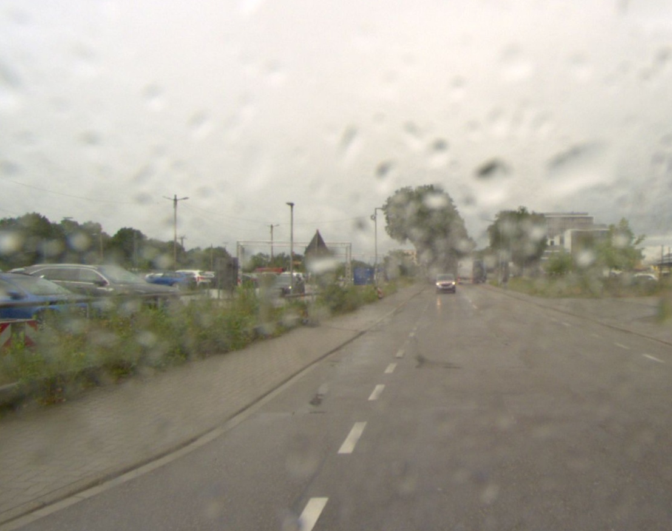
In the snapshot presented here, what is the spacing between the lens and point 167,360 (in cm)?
998

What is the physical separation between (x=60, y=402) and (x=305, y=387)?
120 inches

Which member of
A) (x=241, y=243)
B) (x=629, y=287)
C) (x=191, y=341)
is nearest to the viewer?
(x=191, y=341)

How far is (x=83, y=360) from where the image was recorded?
8489 mm

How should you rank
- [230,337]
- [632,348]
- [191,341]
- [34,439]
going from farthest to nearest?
[632,348], [230,337], [191,341], [34,439]

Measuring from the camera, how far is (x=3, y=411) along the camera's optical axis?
6671 mm

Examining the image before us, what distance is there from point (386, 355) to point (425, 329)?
612 centimetres

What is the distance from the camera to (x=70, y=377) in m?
7.51

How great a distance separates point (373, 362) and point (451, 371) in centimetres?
169

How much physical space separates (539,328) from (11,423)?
1636cm

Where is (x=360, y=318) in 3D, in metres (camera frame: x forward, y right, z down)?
(23.28, 1.30, 2.23)

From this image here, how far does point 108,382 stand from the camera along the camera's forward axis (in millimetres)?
8492

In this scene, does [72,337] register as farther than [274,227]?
No

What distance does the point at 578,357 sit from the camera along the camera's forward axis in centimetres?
1139

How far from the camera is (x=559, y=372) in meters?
9.45

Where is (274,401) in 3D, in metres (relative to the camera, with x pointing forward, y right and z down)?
(7.96, -0.75, 1.91)

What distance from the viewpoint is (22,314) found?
1135cm

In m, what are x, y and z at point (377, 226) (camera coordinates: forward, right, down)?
(39.18, 3.38, -2.66)

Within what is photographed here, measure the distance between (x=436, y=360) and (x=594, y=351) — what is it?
467 cm

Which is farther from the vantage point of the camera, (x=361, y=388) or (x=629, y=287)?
(x=629, y=287)

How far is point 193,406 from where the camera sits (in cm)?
765

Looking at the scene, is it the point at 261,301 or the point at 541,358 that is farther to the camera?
the point at 261,301

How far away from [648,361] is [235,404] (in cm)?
888
